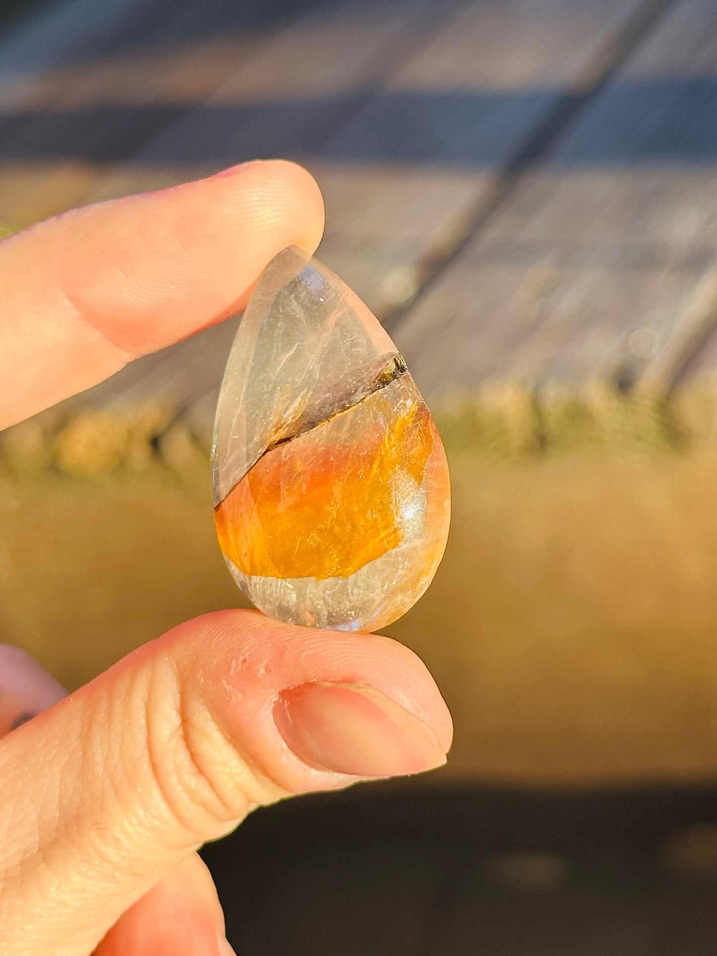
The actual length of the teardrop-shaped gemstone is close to 3 cm.
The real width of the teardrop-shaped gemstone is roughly 2 cm.
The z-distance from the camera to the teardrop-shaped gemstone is 13 cm.
